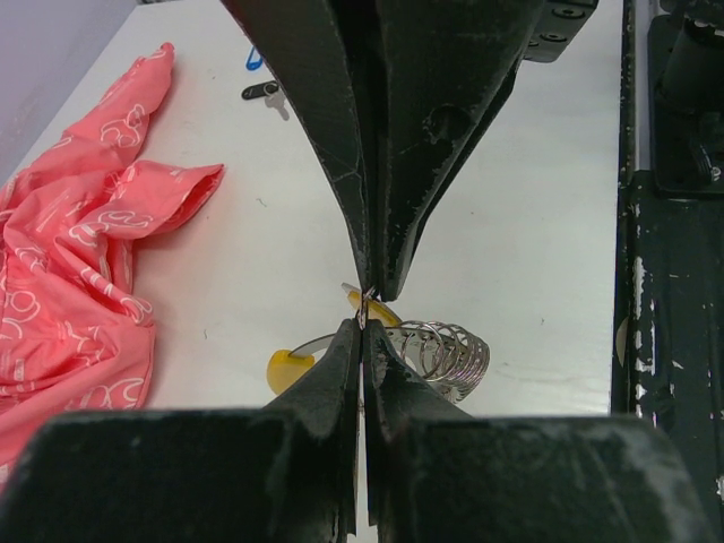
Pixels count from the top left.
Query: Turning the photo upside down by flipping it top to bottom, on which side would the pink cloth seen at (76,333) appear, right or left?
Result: left
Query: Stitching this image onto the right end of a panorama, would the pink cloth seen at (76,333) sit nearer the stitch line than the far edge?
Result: yes
